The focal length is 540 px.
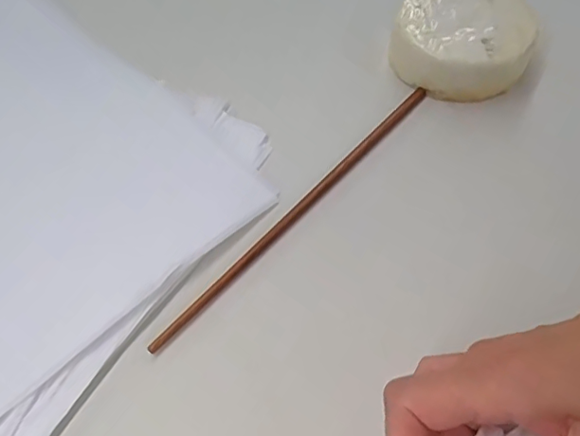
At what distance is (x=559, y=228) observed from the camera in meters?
0.442

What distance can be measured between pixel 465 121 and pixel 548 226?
114 millimetres

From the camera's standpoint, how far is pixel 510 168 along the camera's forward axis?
43.4 cm

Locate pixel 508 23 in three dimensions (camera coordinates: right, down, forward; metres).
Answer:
(0.148, -0.132, 0.365)

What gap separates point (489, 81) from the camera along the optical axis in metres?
0.361

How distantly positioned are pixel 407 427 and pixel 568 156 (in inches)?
11.66

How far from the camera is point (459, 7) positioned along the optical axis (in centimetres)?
38.1

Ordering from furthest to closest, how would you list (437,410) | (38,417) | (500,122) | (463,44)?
1. (500,122)
2. (463,44)
3. (38,417)
4. (437,410)

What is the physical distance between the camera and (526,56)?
0.359 m

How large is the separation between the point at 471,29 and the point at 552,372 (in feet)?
0.831

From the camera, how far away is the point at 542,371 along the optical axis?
193 mm

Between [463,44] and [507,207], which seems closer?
[463,44]

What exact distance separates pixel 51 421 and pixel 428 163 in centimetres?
32.7

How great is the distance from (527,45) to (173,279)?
10.67 inches

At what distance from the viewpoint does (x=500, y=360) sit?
0.651ft

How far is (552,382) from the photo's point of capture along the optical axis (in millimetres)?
190

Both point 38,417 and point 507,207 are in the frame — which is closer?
point 38,417

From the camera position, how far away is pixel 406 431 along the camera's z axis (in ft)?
0.654

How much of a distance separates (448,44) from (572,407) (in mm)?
249

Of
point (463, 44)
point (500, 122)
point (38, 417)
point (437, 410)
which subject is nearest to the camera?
point (437, 410)

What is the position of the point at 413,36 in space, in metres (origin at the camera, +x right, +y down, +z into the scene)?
(0.083, -0.121, 0.360)

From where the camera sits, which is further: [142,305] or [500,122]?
[500,122]

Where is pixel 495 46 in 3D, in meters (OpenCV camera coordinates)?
(0.135, -0.112, 0.354)
